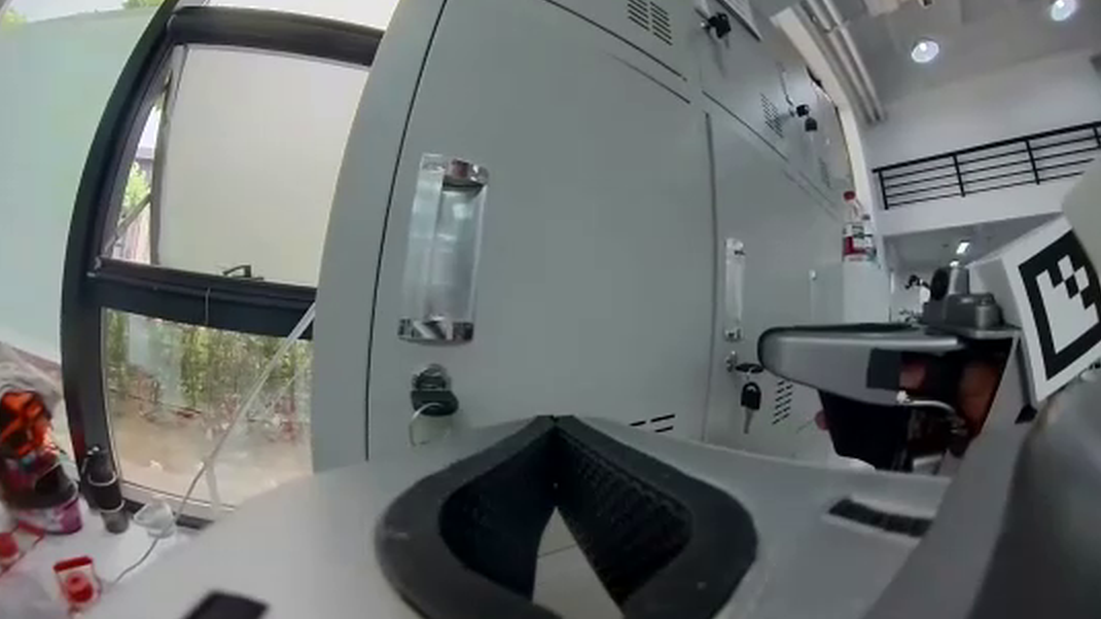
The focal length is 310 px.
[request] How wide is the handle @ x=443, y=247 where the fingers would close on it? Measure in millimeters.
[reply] 40mm.
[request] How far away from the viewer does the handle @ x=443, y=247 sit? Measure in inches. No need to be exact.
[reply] 7in.
